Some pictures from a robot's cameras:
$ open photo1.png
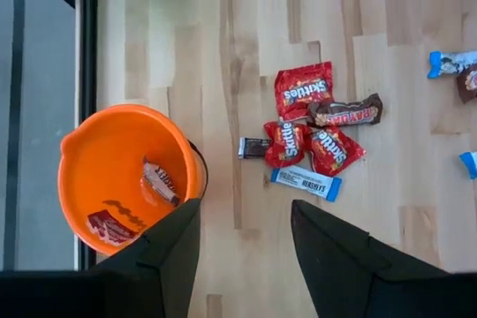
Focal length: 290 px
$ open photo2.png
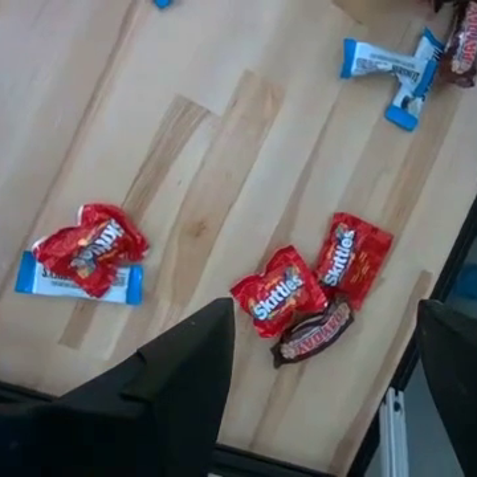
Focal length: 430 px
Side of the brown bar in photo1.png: left.
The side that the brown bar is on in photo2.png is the right.
